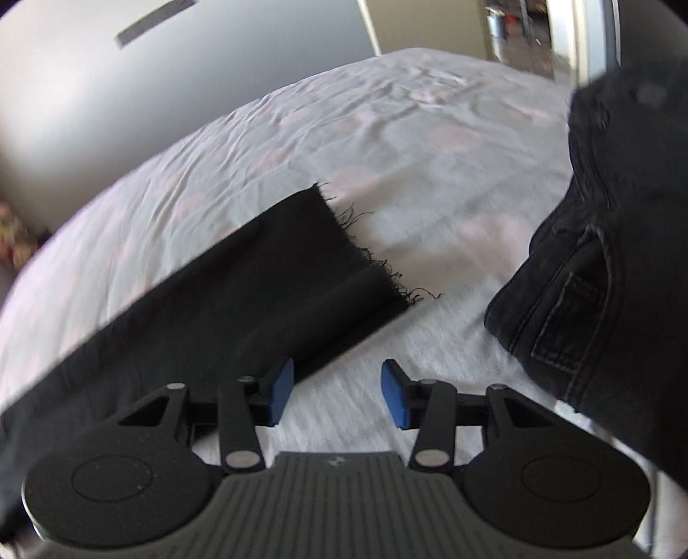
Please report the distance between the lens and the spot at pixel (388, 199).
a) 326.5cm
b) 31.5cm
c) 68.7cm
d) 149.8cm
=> b)
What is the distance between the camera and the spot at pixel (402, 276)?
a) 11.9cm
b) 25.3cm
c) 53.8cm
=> b)
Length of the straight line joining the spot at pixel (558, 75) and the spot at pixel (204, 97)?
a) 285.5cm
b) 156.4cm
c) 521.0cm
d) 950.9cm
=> a)
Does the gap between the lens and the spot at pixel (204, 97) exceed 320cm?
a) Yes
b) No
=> b)
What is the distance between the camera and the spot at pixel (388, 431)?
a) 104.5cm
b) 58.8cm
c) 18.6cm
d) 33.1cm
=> c)
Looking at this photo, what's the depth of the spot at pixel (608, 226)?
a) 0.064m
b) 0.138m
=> b)
